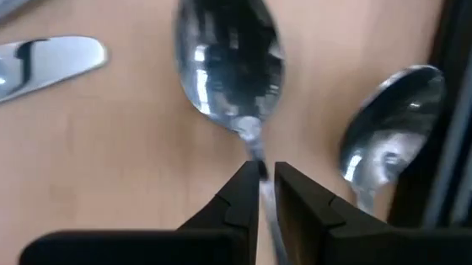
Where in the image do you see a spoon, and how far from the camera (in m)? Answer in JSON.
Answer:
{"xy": [228, 59], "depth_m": 0.097}

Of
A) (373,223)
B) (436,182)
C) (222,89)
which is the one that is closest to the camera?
(373,223)

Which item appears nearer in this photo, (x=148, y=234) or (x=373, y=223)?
(x=148, y=234)

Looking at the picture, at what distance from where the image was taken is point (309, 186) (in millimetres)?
82

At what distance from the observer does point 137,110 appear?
112mm

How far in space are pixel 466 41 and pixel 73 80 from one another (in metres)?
0.157

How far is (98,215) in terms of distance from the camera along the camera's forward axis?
0.397 feet

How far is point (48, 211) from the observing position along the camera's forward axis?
0.385 ft

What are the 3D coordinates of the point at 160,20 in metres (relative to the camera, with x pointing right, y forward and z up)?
(-0.029, 0.105, 0.043)

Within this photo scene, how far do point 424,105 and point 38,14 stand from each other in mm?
151

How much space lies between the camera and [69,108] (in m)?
0.108

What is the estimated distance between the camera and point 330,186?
0.434ft

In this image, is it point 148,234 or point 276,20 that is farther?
point 276,20

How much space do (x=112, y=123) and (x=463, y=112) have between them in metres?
0.144

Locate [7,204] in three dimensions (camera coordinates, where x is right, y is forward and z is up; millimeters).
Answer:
(-96, 114, -30)

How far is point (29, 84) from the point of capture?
10.3cm

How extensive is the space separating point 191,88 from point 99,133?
0.151 feet

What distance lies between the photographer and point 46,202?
116mm
